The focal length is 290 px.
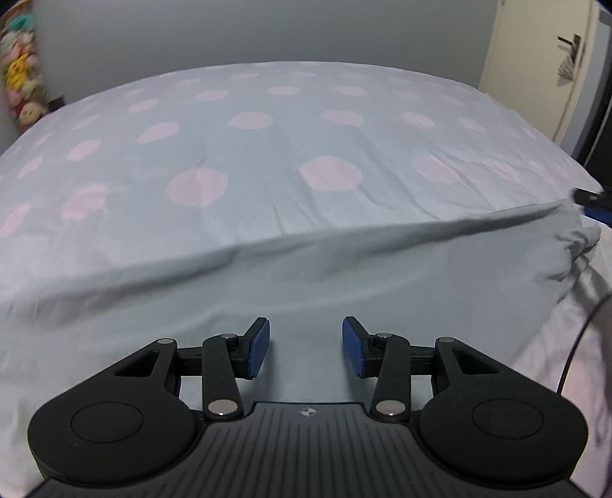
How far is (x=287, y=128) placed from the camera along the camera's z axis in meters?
0.39

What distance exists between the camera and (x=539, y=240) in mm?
274

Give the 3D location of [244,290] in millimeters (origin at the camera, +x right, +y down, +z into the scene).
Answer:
(-46, 27, 210)

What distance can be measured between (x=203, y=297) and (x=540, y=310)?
1.015ft

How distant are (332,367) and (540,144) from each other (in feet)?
2.63

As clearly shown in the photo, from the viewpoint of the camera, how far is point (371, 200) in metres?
0.29

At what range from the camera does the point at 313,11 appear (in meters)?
1.14

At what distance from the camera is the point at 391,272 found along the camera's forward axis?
0.758ft

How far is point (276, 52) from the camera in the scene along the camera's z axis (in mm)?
1277

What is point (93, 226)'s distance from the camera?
24.1 cm

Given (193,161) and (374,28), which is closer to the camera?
(193,161)

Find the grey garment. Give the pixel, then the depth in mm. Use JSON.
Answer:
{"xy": [306, 276], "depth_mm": 223}

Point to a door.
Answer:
[535, 69]

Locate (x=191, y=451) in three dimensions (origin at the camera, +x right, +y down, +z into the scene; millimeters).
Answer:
(-25, 42, 46)

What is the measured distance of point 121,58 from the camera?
1.05 m

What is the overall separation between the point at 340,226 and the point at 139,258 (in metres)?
0.18

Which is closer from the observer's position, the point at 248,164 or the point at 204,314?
the point at 204,314

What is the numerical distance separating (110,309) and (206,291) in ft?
0.28

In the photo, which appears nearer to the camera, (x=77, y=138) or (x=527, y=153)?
(x=77, y=138)

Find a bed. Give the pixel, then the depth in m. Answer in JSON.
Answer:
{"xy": [267, 153], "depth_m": 0.341}
